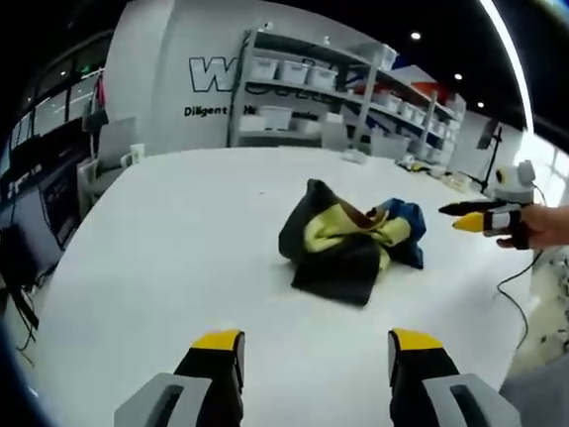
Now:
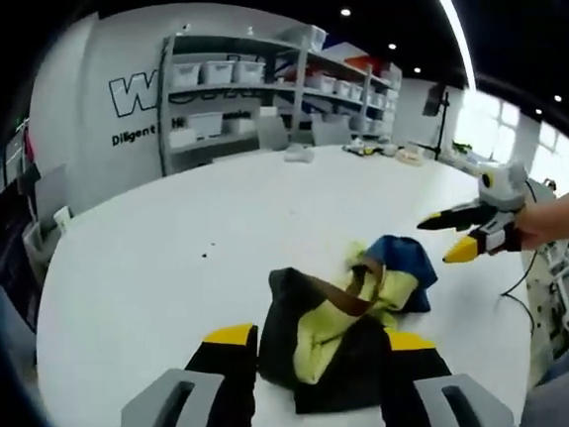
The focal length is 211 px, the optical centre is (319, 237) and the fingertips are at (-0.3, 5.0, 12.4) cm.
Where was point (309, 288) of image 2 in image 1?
[329, 193]
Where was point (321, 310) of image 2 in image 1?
[333, 209]
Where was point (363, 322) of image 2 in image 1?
[362, 237]
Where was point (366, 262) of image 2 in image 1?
[376, 208]
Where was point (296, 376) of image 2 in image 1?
[303, 241]
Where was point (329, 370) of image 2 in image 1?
[328, 251]
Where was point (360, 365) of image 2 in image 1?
[354, 265]
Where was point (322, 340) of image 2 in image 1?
[328, 234]
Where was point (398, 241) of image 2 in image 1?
[403, 203]
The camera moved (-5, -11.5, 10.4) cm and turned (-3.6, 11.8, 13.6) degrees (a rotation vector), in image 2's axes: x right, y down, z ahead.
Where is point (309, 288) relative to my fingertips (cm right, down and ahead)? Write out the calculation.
Match in image 1: (329, 193)
Lens distortion: small
With the camera's turn undone = (329, 193) rotated by (3.6, -11.8, -13.6) degrees = (273, 182)
Disparity in y = 182 - 288 = -106 px
Pixels from centre = 182 - 237 = -55 px
Depth = (focal length * move down - pixels from centre * move ahead) / disparity = (211 * (-11.5) - (-55) * 10.4) / (-106) = (-2426.5 - (-572)) / (-106) = -1854.5 / (-106) = 17.5 cm
Right of the camera ≈ -0.9 cm
Down from the camera ≈ 4.4 cm
From the fingertips = (right, down, depth) - fingertips = (-0.9, 4.4, 17.5) - (-0.3, 5.0, 12.4) = (-0.6, -0.6, 5.1) cm
If I closed now, would that point be between the fingertips? no
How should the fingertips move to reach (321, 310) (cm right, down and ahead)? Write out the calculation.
Match in image 1: (333, 209)
Lens distortion: small
With the camera's turn undone = (333, 209) rotated by (3.6, -11.8, -13.6) degrees = (281, 198)
Disparity in y = 198 - 310 = -112 px
Pixels from centre = 198 - 237 = -39 px
Depth = (focal length * move down - pixels from centre * move ahead) / disparity = (211 * (-11.5) - (-39) * 10.4) / (-112) = (-2426.5 - (-405.6)) / (-112) = -2020.9 / (-112) = 18.0 cm
Right of the camera ≈ 0.1 cm
Down from the camera ≈ 6.6 cm
From the fingertips = (right, down, depth) - fingertips = (0.1, 6.6, 18.0) - (-0.3, 5.0, 12.4) = (0.4, 1.6, 5.6) cm
If I closed now, would that point be between the fingertips? no
